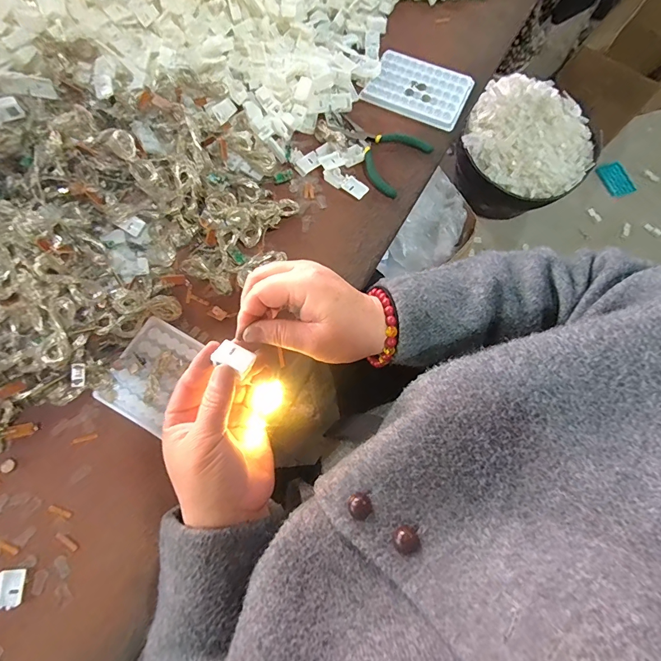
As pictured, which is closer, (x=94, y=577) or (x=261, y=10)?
(x=94, y=577)

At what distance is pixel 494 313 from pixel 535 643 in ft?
0.682

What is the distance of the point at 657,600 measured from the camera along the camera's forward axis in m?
0.134

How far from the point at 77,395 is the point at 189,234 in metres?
0.196

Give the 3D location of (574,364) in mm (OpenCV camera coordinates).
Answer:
(131, 18, 205)

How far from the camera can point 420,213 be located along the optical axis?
962 mm

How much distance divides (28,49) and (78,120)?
12.8cm

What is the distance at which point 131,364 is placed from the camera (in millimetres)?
372

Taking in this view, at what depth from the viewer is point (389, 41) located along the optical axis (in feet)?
1.900

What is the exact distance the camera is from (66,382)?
14.05 inches

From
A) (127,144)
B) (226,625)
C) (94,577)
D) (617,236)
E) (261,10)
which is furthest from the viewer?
(617,236)

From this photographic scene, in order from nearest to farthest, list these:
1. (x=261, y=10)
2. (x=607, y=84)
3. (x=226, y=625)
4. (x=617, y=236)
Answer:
(x=226, y=625), (x=261, y=10), (x=607, y=84), (x=617, y=236)

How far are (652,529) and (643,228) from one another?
161.2 cm

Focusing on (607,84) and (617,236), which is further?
(617,236)

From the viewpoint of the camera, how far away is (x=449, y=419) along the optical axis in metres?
0.221

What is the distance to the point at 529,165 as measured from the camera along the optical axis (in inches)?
42.40

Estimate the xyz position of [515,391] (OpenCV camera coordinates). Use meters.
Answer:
(0.104, 0.034, 0.213)

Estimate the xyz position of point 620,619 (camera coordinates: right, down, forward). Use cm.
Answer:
(10.0, 9.9, 13.1)

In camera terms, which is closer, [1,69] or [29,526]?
[29,526]

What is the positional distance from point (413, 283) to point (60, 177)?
344mm

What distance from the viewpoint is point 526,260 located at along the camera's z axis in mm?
320

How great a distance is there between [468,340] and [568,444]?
109mm

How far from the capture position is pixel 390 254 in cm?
102.2
